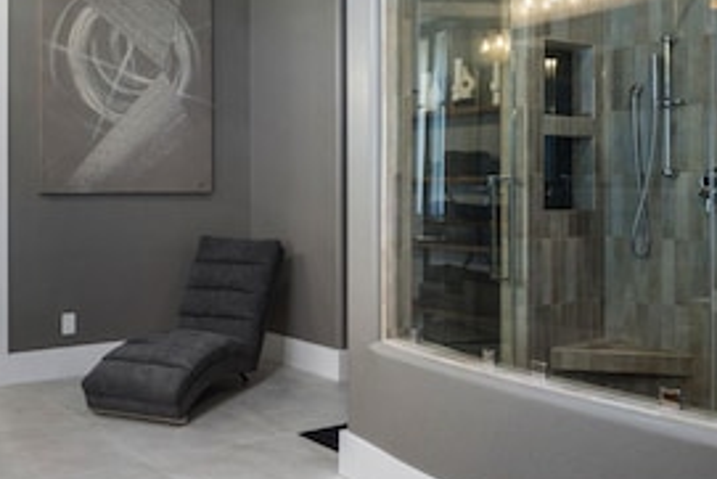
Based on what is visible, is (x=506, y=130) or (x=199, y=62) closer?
(x=506, y=130)

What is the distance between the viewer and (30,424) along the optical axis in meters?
3.83

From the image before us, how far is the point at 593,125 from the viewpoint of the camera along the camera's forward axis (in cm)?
411

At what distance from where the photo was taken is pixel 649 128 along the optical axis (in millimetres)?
4194

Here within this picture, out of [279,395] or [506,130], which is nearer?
[506,130]

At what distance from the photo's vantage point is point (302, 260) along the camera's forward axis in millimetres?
5184

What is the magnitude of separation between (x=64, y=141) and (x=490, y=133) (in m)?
2.48

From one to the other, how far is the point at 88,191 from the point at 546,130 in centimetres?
257

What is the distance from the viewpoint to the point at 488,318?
3.25 m

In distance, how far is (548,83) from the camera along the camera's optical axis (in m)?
3.86

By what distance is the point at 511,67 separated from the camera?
11.9 feet

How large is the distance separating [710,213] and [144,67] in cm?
311

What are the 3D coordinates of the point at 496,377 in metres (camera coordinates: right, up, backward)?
(0.41, -0.42, -2.80)

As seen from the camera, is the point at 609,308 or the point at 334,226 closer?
the point at 609,308

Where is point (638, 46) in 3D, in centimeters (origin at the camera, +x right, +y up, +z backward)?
(131, 94, -418)

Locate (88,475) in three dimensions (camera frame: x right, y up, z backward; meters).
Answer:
(-1.08, -0.93, -3.26)

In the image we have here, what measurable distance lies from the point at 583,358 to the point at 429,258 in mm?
633

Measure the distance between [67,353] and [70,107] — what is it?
1437 millimetres

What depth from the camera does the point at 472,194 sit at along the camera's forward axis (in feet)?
11.4

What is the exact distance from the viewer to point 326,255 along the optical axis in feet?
16.5

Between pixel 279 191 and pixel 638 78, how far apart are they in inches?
86.4
